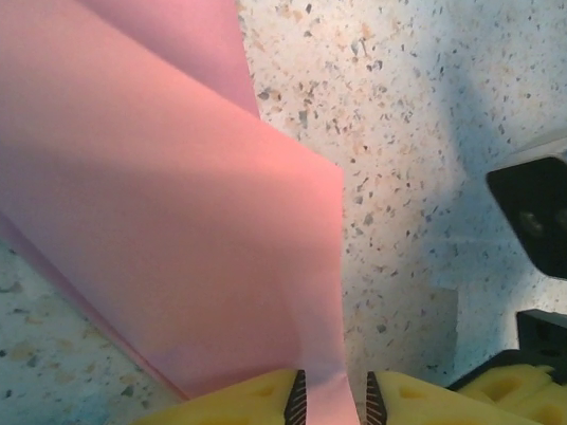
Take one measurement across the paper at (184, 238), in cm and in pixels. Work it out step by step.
Real size ≈ 7.2 cm
Edge pixels: (20, 253), (342, 224)
Apparent size = √((342 − 20)² + (253 − 224)²) = 323 px
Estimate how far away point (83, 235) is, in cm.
7.5
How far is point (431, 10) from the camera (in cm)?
13.3
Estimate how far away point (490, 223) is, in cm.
16.8
